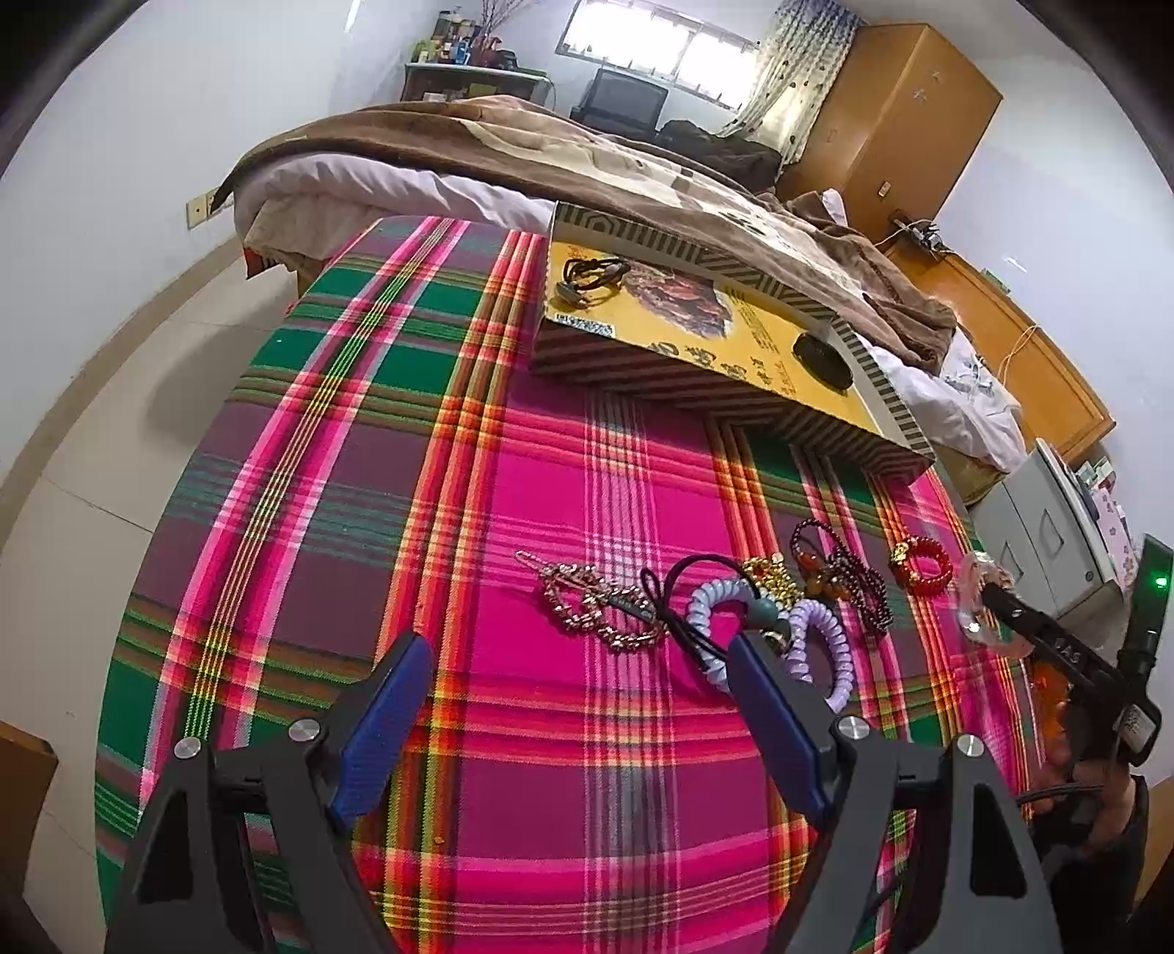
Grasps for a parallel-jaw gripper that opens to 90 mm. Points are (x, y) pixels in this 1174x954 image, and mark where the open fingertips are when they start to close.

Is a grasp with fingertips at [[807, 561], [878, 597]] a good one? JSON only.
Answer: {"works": false, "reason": "slips"}

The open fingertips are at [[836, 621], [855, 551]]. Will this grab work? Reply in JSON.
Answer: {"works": true}

